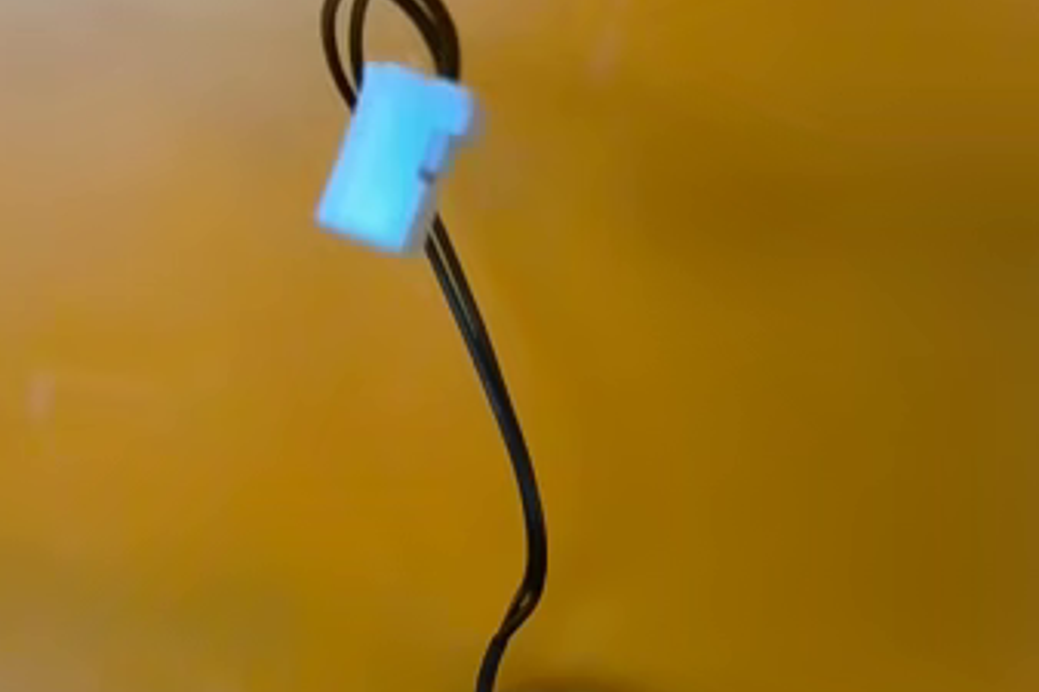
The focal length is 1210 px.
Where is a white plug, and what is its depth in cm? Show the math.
Pixel: (395, 158)
Opposite edges: (371, 241), (426, 78)
Apparent span = sqrt((426 - 371)**2 + (241 - 78)**2) = 172 px
Real span ~ 1.4 cm
Depth = focal length * real span / apparent span = 1210 * 1.4 / 172 = 9.8 cm
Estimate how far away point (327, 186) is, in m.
0.10
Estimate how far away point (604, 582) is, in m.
0.11
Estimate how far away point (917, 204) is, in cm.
10.0
